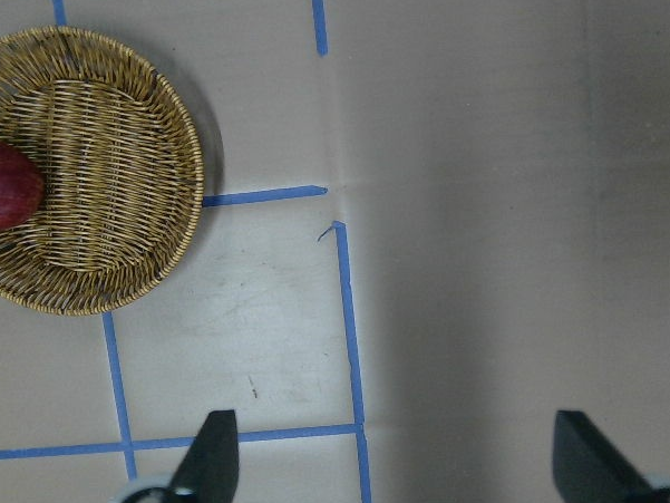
### How far away from the viewer does the point at (256, 214) sit? I need it in cm.
49.0

### Let me know the depth of the point at (466, 117). I need it in cm.
46.7

### Which of the point at (653, 399) or the point at (226, 434) is the shorter distance from the camera?
point at (226, 434)

### I'd like the distance from the camera to the point at (359, 141). I need it in cm.
47.5

### Next, the distance between the point at (318, 134) and the point at (466, 117). I need it in cm.
13.5

### what is distance of the point at (400, 453) to the camera
I need it in cm.
51.8

### Depth estimate for the point at (318, 134), please. I need it in cm.
47.6

### How far from the point at (226, 434) is the point at (359, 141)? I need it in cm.
37.3

